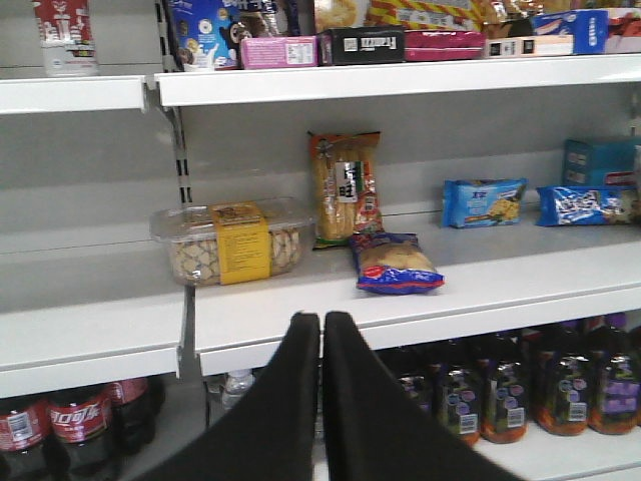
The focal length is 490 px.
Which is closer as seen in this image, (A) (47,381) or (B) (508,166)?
(A) (47,381)

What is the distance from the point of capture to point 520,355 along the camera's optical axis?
2.620 feet

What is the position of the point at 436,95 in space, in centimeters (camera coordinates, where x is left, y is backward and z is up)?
(-20.8, -90.9, 23.6)

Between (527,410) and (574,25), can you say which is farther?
(527,410)

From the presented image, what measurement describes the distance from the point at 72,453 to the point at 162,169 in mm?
441

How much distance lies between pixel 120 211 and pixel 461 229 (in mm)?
604

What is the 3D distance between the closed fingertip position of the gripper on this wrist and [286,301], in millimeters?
549

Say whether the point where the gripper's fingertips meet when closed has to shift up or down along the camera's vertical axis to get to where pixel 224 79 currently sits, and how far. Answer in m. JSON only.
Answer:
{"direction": "up", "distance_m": 0.168}

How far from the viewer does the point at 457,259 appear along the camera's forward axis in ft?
2.546

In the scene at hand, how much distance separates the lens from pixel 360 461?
0.202 ft

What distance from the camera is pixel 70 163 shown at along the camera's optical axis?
2.658ft

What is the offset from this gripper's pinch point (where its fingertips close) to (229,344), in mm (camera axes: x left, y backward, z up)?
(106, -445, -107)

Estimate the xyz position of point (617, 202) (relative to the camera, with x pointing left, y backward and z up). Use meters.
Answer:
(-0.526, -0.893, 0.039)

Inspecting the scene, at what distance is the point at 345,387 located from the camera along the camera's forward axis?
0.083 m

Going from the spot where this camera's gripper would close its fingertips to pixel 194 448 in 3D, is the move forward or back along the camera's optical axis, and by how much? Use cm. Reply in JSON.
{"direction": "back", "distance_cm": 5.6}

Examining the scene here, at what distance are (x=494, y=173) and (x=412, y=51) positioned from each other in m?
0.465

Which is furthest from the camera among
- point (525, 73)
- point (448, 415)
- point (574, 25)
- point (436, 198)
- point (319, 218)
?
point (436, 198)

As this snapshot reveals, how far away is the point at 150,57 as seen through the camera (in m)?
0.791

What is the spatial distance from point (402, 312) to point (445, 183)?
1.182 ft

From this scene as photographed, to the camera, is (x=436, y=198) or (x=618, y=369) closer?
(x=618, y=369)

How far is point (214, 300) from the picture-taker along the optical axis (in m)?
0.674

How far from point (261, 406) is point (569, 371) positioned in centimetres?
82.6

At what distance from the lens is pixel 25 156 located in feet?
2.603

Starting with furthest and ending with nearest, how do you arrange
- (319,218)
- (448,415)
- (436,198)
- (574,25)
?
(436,198), (319,218), (448,415), (574,25)

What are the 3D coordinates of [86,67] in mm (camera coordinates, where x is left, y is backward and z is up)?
(239, -504, 159)

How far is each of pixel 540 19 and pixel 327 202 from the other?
1.334 ft

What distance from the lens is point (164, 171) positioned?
2.773 ft
